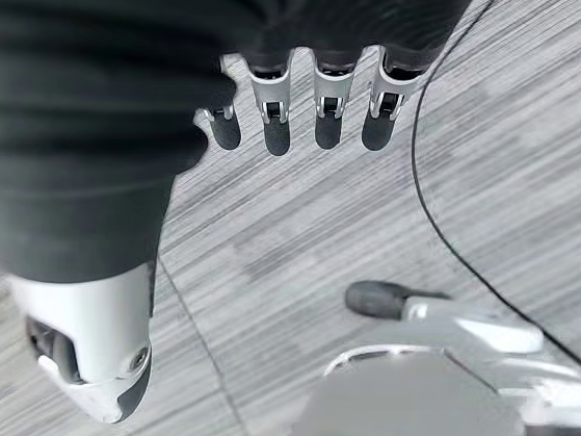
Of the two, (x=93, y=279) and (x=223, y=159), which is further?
(x=223, y=159)

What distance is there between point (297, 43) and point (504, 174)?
56.1 centimetres

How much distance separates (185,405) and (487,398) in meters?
0.596

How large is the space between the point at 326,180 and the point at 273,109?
42.4 centimetres

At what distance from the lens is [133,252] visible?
0.067 meters

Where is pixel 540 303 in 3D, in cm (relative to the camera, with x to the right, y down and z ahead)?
(38.0, 13.0, 53.2)

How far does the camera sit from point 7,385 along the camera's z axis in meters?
0.727

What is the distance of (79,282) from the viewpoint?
0.198 feet

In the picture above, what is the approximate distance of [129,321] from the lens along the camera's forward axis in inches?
2.86

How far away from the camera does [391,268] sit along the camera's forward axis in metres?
0.565

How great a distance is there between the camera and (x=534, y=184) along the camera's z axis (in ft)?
1.716

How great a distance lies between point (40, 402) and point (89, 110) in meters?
0.975

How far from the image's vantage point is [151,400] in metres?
0.654

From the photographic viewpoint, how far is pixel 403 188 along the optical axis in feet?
1.827

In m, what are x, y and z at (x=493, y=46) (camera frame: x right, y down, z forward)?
(0.309, -0.263, 0.533)

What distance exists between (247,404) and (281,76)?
2.127 ft

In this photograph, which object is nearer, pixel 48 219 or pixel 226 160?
pixel 48 219

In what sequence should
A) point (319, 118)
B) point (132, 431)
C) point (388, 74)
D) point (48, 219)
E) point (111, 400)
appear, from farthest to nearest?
point (132, 431), point (319, 118), point (388, 74), point (111, 400), point (48, 219)

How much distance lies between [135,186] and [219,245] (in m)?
0.573

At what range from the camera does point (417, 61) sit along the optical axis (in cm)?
11.4

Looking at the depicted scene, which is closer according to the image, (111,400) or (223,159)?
(111,400)

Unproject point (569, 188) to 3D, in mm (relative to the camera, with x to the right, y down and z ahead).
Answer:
(406, -42, 515)

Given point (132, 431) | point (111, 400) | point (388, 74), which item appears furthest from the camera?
point (132, 431)
